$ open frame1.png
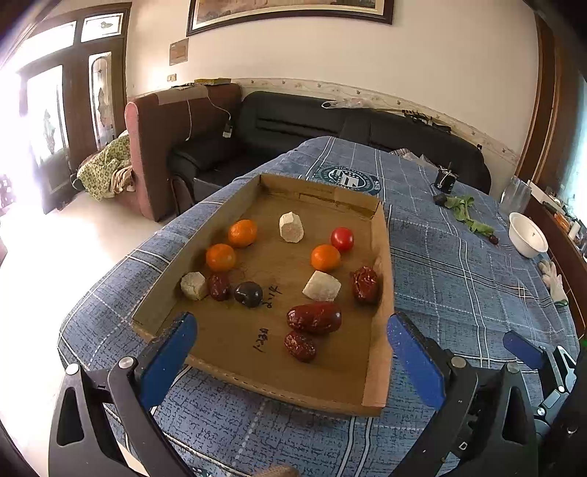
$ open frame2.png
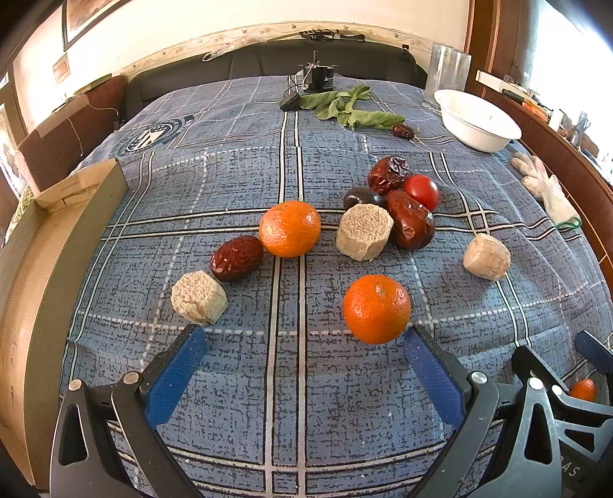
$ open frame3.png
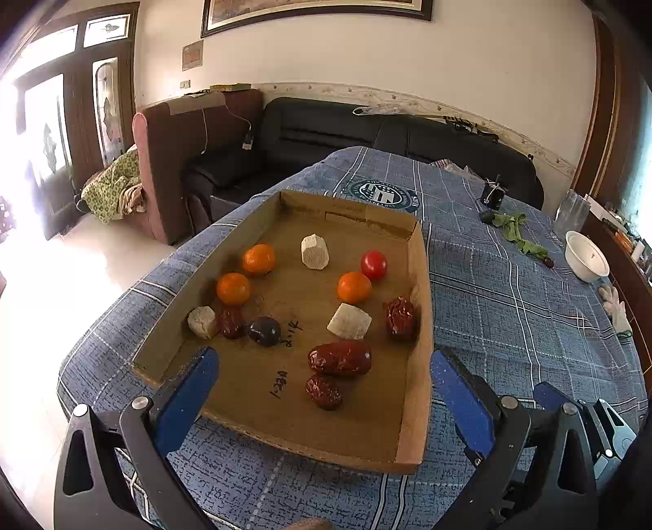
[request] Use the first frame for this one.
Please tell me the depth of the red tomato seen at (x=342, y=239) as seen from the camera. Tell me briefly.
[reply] About 26.9 cm from the camera.
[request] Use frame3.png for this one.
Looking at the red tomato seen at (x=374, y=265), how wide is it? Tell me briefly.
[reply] Just about 2.9 cm.
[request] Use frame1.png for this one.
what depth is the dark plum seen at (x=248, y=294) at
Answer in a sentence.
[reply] It's 20.1 cm away.
